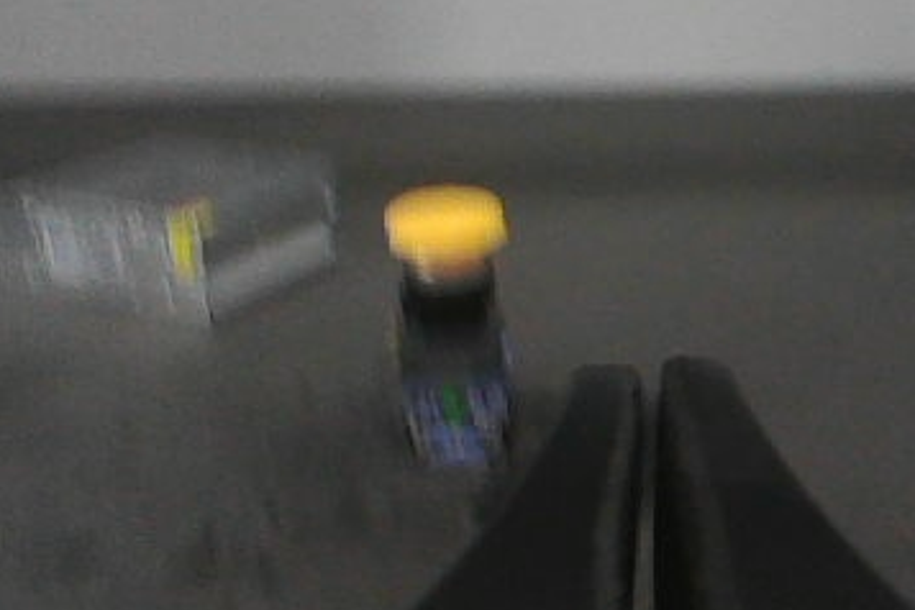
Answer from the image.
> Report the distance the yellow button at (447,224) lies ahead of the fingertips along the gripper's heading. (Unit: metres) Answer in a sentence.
Projected onto the approach axis, the distance from the fingertips to the yellow button at (447,224) comes to 0.272 m.
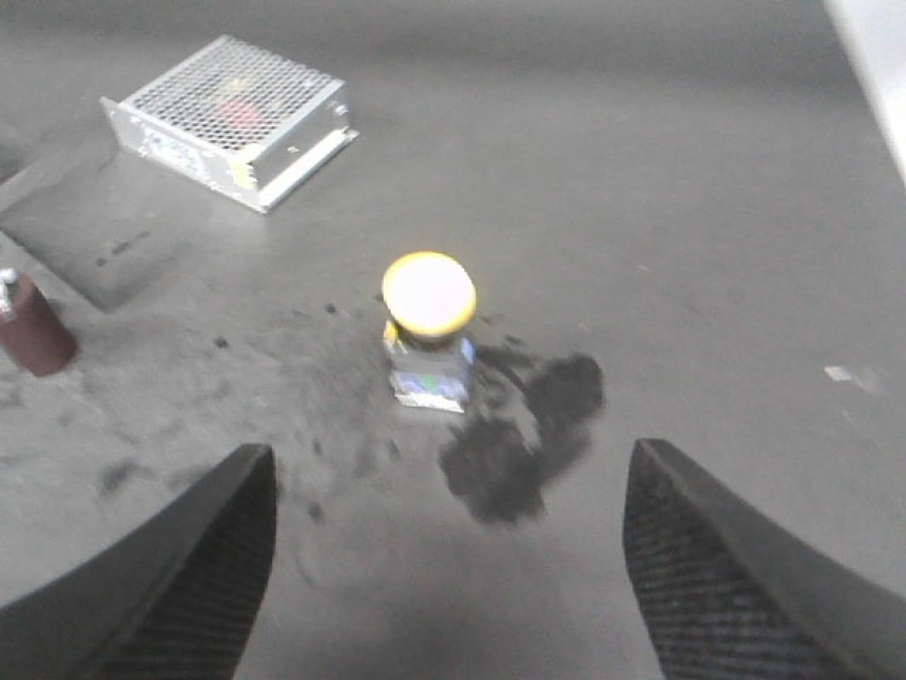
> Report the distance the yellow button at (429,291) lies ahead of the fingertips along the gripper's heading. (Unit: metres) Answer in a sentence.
Projected onto the approach axis, the distance from the fingertips to the yellow button at (429,291) comes to 0.189 m.
